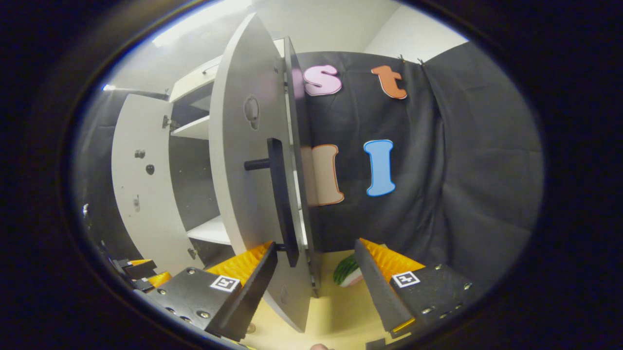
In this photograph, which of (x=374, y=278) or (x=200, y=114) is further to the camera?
(x=200, y=114)

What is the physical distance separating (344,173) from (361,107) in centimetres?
37.4

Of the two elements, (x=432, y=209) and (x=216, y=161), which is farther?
(x=432, y=209)

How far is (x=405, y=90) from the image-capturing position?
59.8 cm

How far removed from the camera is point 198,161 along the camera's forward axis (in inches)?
23.82

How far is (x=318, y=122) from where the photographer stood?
67.8cm

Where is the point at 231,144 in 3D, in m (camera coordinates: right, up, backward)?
(-0.068, 0.032, -0.115)

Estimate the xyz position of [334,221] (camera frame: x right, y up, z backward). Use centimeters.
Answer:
(10.8, -23.8, -73.1)

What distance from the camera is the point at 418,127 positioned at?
0.625m

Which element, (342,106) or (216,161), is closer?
(216,161)

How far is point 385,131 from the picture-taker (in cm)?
65.1

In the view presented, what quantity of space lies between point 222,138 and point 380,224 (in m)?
0.799

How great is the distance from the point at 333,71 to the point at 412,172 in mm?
717

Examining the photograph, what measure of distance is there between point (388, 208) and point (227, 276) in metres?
0.764

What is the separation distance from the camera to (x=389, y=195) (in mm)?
687

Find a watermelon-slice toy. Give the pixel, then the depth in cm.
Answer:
(348, 272), 48.6 cm

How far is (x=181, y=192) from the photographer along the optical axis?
0.477 metres

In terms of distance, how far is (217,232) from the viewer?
0.475 meters
